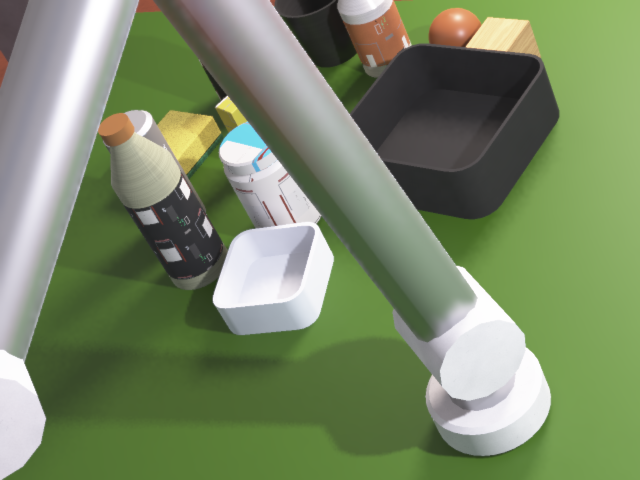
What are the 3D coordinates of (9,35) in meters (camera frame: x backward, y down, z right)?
(-3.232, -0.485, -0.736)

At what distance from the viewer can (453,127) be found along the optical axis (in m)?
1.342

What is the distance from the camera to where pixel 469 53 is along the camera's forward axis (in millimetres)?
1327

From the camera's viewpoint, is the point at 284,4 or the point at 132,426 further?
the point at 284,4

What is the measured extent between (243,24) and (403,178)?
49.3 cm

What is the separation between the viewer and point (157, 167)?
4.049 ft

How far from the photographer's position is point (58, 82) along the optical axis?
0.699 meters

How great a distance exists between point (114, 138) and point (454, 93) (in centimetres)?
36.5

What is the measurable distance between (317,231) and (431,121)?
0.193m

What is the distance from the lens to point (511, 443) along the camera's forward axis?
1036 mm

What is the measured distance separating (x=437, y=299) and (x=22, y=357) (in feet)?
1.123

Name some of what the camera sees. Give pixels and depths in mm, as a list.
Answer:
- jar (263, 181): 1258 mm
- bottle (163, 206): 1249 mm

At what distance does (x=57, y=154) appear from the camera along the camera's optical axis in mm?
700

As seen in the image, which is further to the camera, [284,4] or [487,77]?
[284,4]

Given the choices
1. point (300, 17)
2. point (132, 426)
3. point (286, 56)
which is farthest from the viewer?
point (300, 17)

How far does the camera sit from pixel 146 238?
128.5 cm

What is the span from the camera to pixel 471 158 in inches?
51.14

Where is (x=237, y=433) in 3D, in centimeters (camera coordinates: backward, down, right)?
(-116.3, 16.5, -7.0)
